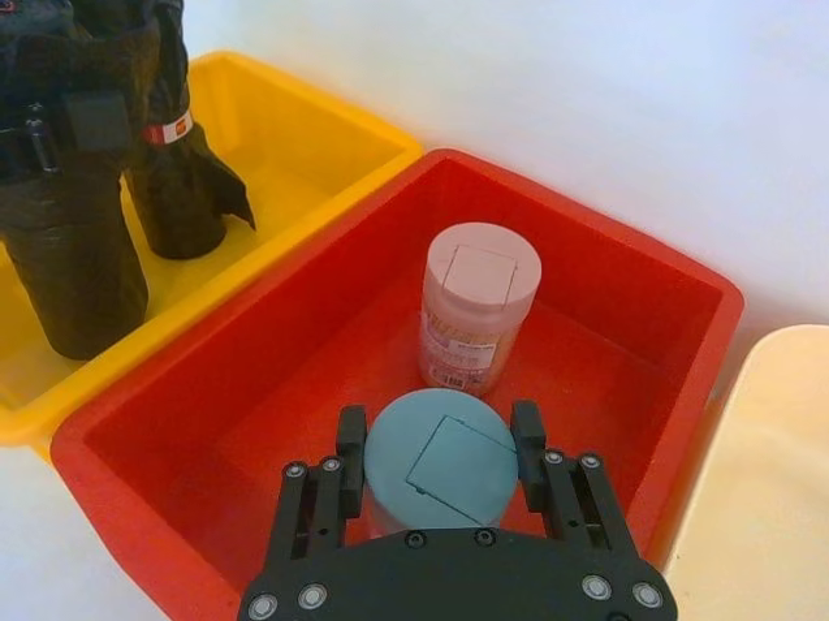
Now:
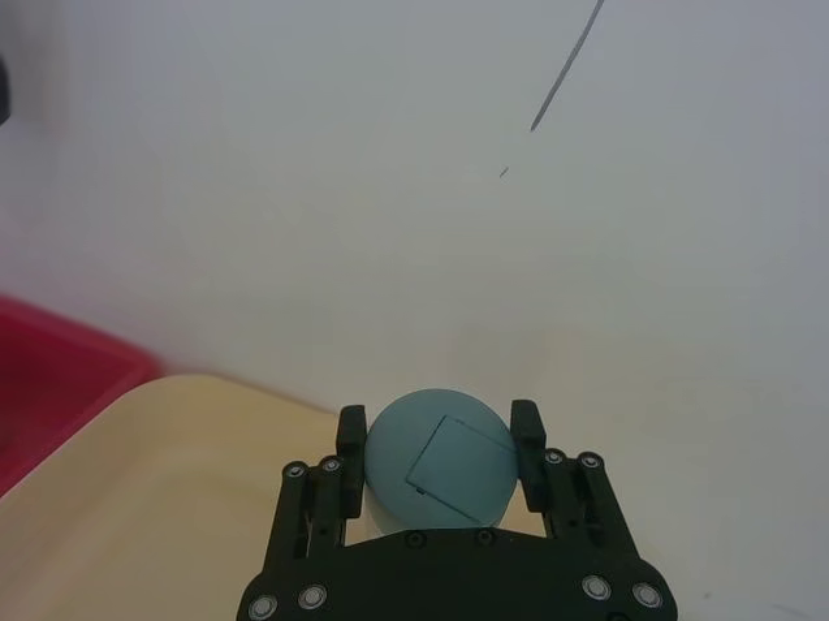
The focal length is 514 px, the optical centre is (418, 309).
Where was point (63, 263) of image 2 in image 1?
[622, 133]
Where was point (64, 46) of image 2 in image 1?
out of view
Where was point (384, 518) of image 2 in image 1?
moved
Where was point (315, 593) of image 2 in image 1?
on the gripper
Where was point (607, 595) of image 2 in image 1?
on the gripper
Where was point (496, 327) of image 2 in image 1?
out of view
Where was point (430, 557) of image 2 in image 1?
on the gripper
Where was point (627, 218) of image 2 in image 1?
out of view
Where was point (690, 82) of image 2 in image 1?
out of view
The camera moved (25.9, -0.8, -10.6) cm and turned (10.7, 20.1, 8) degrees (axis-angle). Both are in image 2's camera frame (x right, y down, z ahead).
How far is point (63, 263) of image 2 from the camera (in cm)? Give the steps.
In image 1: (622, 133)
Lens distortion: small
Corrected for the turn = (622, 133) rotated by (-10.7, -20.1, -8) degrees = (411, 231)
Parallax in x = 411 - 63 = 348 px
Pixels from centre = 411 - 418 = -7 px
Depth = (focal length × move right - pixels from centre × move ahead) / parallax = (514 × 25.9 - (-7) × (-10.6)) / 348 = (13312.6 - 74.2) / 348 = 13238.4 / 348 = 38.0 cm
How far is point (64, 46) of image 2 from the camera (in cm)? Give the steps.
In image 1: out of view, so can't triangulate
Depth ≈ 27.9 cm
